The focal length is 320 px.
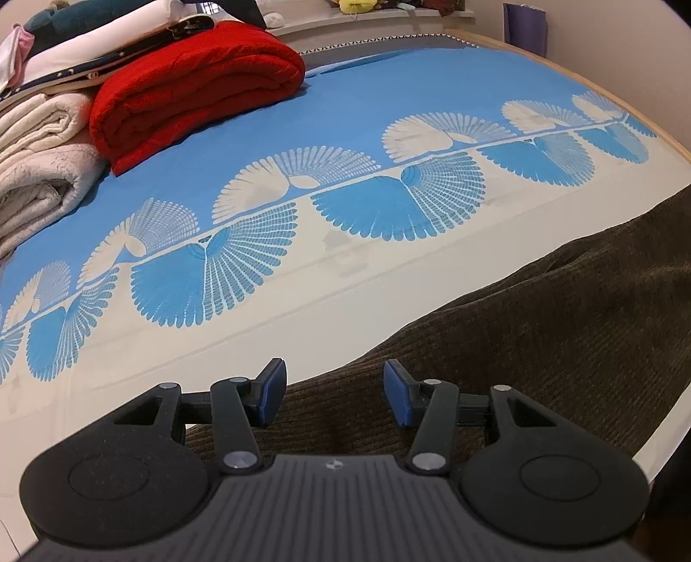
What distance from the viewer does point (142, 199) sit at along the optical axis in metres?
0.569

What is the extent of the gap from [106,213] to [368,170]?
1.853 feet

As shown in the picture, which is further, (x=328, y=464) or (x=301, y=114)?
(x=301, y=114)

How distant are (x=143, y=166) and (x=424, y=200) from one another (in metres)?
0.675

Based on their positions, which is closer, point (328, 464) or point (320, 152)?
point (328, 464)

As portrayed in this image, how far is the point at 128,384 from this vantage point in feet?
1.075

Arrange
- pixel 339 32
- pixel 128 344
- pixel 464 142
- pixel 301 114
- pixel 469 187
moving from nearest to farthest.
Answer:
pixel 128 344 → pixel 469 187 → pixel 464 142 → pixel 301 114 → pixel 339 32

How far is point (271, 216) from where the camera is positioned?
1.520 ft

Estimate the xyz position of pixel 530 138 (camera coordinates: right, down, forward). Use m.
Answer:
(0.391, -0.301, 0.520)

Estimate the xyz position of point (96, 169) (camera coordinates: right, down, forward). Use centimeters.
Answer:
(-63.4, -31.3, 64.1)

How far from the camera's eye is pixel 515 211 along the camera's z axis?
1.334ft

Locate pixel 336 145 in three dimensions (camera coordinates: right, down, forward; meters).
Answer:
(-0.002, -0.262, 0.561)

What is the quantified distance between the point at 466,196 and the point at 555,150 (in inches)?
11.33

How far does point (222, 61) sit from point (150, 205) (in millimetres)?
372

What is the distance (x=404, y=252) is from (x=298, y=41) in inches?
45.12

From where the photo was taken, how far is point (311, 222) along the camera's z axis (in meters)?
0.442

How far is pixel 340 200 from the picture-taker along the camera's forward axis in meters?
0.461

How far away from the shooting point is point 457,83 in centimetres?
71.2

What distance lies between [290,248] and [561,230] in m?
0.382

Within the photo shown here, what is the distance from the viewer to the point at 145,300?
1.326ft

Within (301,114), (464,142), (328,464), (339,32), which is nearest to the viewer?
(328,464)

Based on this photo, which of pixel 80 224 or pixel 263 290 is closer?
pixel 263 290

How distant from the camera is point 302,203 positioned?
0.469 metres
